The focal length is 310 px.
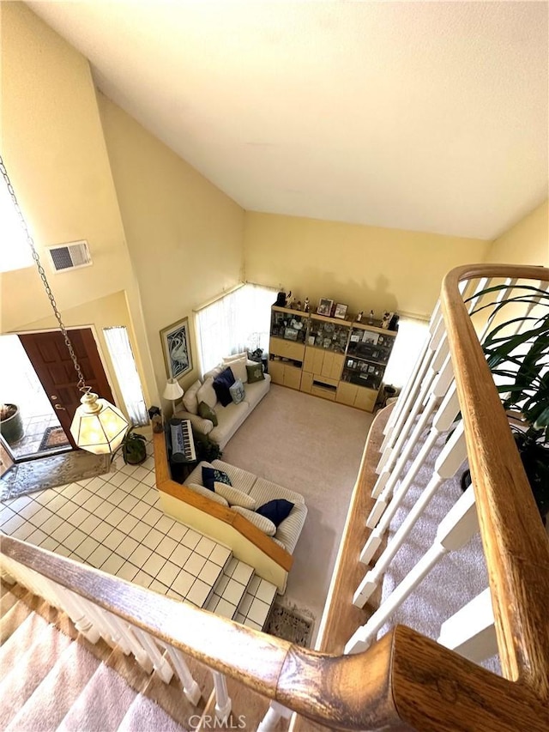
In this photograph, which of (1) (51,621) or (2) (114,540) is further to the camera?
(2) (114,540)

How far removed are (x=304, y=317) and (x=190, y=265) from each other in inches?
83.4

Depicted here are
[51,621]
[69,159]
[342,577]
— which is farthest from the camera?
[69,159]

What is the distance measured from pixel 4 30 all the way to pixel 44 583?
11.0 ft

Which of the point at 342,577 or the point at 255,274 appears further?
the point at 255,274

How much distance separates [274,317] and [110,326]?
294 centimetres

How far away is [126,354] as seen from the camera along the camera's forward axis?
3918 millimetres

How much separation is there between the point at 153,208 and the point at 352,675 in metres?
4.29

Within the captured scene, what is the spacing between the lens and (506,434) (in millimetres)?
517

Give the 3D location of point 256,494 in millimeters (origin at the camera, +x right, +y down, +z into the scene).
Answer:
(-238, 1660, 4047)

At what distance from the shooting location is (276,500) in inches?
147

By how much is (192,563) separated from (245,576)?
0.57m

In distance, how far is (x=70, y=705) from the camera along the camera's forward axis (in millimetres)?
1254

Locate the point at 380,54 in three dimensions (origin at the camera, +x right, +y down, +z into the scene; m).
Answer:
(0.61, -1.80, 1.81)

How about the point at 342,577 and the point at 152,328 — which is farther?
the point at 152,328

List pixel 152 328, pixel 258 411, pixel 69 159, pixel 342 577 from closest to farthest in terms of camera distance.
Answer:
pixel 342 577 → pixel 69 159 → pixel 152 328 → pixel 258 411

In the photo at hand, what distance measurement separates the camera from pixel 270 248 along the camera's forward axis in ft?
18.3

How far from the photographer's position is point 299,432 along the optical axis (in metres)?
5.32

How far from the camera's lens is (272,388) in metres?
6.28

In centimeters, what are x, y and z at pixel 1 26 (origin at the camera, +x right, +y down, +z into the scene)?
(-177, -220, 204)

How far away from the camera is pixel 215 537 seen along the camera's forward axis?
3414 mm

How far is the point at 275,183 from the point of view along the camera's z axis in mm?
3967

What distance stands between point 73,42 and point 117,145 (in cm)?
80
